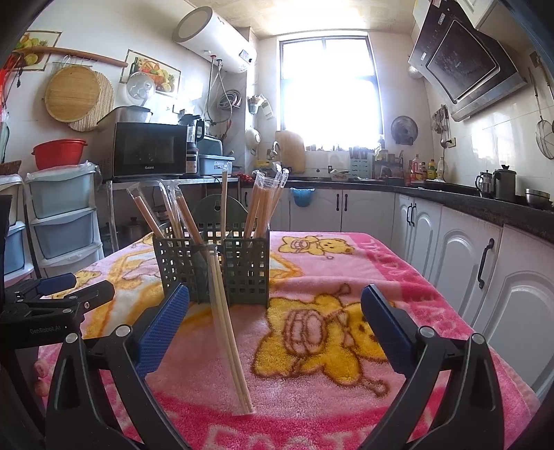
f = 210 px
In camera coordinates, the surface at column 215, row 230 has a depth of three hundred fifty-five millimetres.
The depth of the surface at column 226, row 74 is one thousand eight hundred fourteen millimetres.
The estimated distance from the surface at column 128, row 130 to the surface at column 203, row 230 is eight hundred one millimetres.
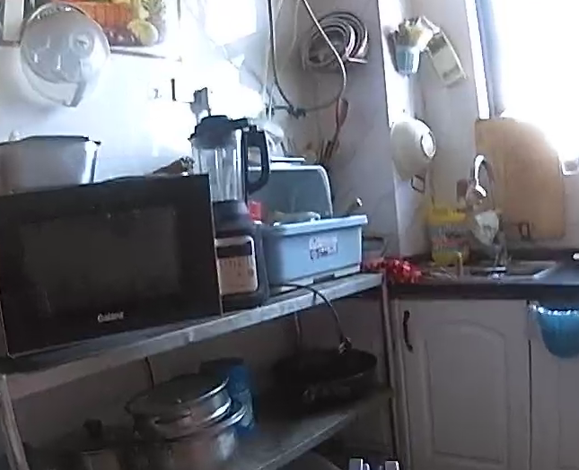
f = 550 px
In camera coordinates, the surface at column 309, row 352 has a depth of one thousand eight hundred eleven millimetres.
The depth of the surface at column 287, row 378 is one thousand five hundred forty-six millimetres.
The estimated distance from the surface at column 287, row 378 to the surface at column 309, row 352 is two hundred seventy-six millimetres.
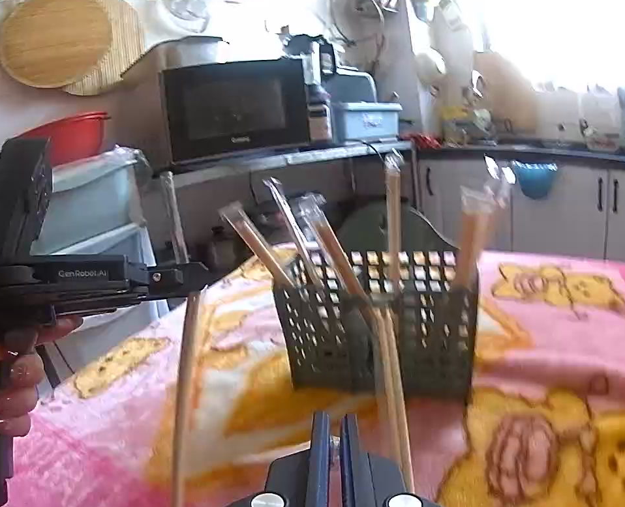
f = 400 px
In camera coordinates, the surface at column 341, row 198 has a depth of one thousand nine hundred sixty-eight millimetres.
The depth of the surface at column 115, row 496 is two hundred fifty-four millimetres.
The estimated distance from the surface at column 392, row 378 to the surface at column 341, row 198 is one thousand seven hundred forty-five millimetres.
